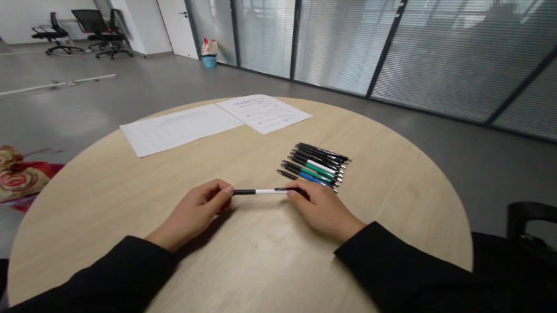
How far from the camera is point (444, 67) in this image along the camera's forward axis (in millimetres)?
2773

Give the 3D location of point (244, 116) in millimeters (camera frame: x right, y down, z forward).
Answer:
(-113, -180, 699)

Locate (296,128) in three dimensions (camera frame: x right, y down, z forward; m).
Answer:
(0.056, -0.116, 0.654)

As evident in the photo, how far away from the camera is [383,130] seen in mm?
658

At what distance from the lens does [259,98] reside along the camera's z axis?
81.7 centimetres

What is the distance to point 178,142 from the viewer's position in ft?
1.873

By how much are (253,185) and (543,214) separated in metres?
0.761

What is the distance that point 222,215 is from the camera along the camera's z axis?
0.414m

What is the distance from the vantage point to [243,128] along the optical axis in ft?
2.104

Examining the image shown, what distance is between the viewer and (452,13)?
6311 millimetres

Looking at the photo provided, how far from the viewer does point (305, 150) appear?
21.92 inches

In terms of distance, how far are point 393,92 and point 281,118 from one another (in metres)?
2.369

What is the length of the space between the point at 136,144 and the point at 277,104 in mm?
475

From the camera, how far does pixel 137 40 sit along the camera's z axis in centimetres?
424.2

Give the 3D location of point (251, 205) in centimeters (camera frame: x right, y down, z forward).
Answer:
(-4.8, 11.5, 42.9)
